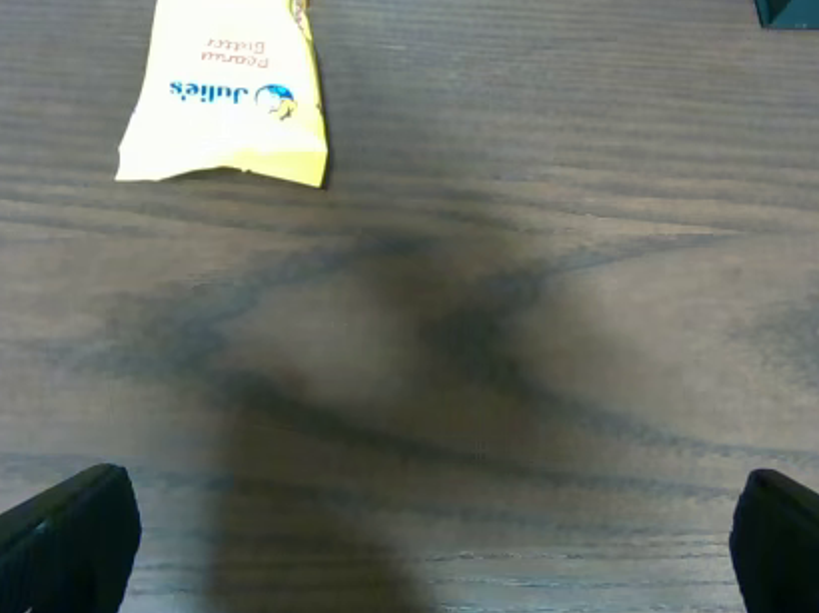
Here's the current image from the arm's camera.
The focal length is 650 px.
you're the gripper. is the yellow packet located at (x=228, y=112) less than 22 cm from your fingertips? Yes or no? yes
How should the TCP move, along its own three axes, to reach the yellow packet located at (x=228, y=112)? left by 6.4 cm; up by 2.7 cm; forward by 13.7 cm
